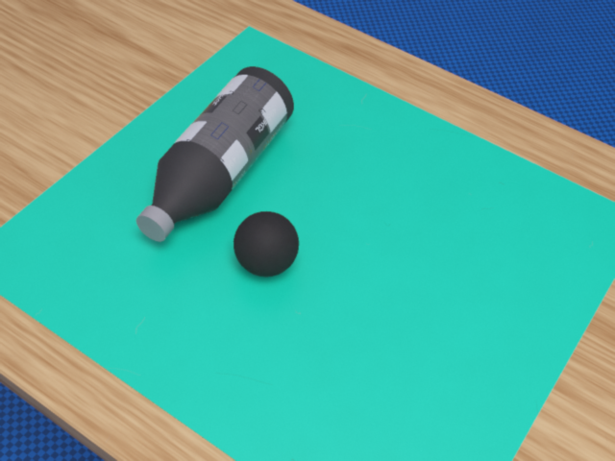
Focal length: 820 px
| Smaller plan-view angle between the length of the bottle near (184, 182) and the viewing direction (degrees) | 25 |
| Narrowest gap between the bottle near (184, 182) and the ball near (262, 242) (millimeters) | 34 |
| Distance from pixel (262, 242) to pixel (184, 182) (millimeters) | 91 |
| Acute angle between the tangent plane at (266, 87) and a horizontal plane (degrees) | 24 |
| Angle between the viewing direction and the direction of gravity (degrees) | 39 |
